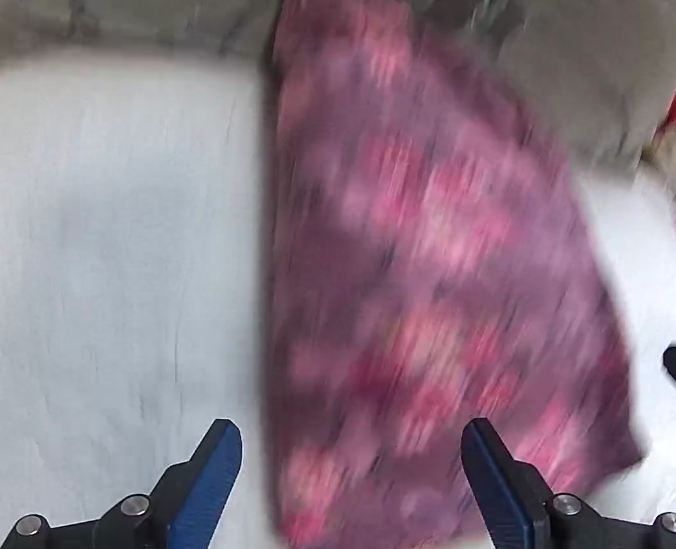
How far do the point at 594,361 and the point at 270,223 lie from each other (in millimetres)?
211

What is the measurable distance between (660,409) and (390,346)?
1.027ft

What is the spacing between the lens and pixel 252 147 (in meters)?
0.234

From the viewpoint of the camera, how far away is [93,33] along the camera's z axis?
216 millimetres

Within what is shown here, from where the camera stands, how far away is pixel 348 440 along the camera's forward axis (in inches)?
6.07

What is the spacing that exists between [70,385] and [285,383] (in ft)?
0.337

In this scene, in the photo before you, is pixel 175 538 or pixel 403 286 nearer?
pixel 175 538

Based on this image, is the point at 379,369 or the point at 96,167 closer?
the point at 379,369

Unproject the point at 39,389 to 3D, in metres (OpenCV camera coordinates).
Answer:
(-0.141, 0.048, 0.142)

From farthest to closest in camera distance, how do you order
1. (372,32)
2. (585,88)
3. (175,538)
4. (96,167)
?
(585,88), (372,32), (96,167), (175,538)

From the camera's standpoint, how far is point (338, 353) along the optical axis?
165mm

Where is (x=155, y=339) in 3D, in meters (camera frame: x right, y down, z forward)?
(-0.085, 0.028, 0.170)

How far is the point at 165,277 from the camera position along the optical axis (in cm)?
18.3

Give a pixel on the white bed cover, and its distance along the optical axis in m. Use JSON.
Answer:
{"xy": [48, 254], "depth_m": 0.169}

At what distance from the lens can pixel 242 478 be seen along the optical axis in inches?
6.19

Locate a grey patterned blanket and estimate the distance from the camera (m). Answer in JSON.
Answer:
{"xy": [565, 28], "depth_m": 0.255}

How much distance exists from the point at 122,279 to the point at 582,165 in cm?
43.9

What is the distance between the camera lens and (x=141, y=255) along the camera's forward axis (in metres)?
0.184

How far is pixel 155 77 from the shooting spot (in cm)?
23.8
